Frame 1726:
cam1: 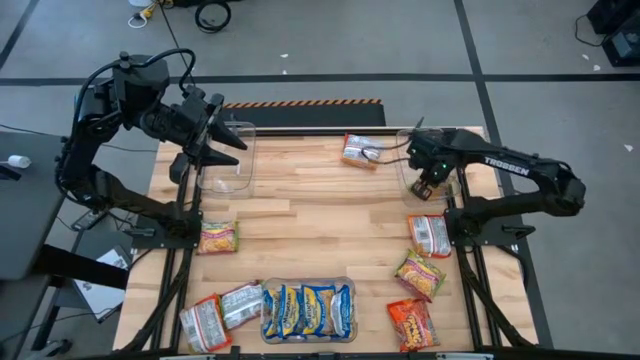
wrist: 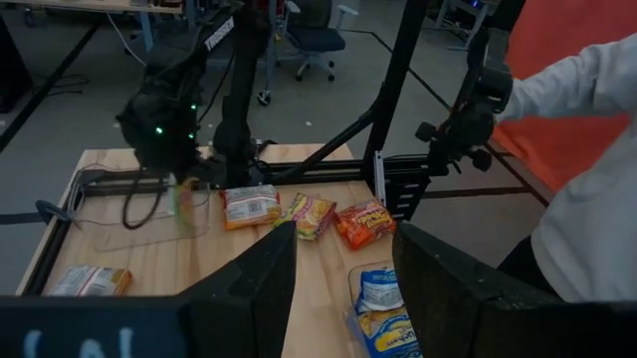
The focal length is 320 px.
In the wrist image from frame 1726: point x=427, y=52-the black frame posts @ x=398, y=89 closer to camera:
black frame posts @ x=398, y=89
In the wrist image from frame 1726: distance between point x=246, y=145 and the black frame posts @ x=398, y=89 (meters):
0.39
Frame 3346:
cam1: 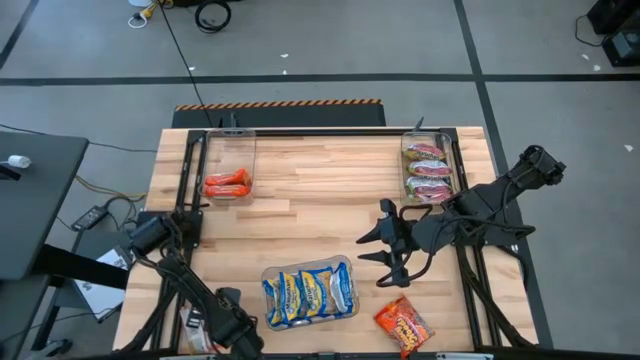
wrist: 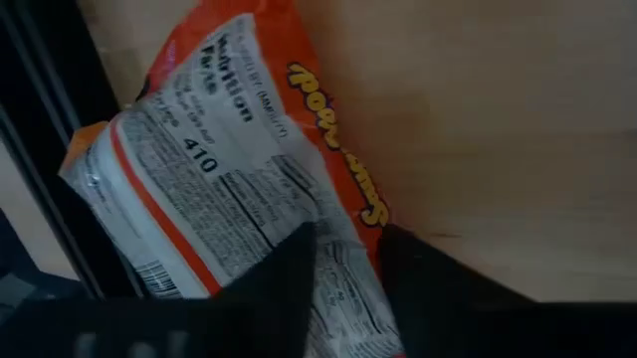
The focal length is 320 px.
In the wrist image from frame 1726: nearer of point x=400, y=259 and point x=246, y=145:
point x=400, y=259
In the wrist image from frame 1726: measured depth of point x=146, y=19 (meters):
2.51
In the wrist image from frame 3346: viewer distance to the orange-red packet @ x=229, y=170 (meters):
0.10
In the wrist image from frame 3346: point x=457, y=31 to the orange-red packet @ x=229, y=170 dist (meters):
0.08
